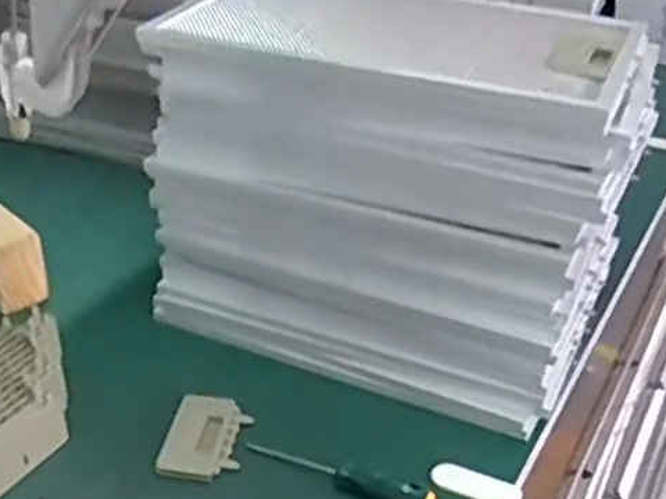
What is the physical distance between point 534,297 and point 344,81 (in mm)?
196

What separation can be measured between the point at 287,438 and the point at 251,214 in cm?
17.7

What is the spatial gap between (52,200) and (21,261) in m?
0.331

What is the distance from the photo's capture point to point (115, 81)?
3.485 feet

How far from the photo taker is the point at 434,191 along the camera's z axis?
651 mm

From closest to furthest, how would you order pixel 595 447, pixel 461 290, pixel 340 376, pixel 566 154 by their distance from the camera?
pixel 566 154
pixel 461 290
pixel 340 376
pixel 595 447

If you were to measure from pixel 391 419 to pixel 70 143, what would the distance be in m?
0.571

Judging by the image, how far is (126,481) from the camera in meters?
0.625

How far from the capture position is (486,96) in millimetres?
606

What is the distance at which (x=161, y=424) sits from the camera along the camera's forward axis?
67.6 cm

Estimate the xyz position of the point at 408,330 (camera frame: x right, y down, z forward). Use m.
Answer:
(0.057, 0.062, 0.695)

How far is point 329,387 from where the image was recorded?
0.737 meters

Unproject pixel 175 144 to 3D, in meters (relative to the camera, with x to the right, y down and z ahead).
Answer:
(-0.122, -0.079, 0.721)

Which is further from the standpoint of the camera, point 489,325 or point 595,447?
point 595,447

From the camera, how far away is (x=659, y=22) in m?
1.446

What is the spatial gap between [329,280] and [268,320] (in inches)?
2.88

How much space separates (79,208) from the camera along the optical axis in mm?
1110

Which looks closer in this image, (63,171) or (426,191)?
(426,191)

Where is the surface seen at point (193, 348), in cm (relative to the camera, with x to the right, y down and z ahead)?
(-11.9, 8.5, 77.4)

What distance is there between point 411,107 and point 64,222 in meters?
0.617

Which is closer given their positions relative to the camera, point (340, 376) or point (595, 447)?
point (340, 376)

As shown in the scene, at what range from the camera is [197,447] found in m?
0.651

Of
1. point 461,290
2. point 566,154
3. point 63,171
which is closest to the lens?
point 566,154
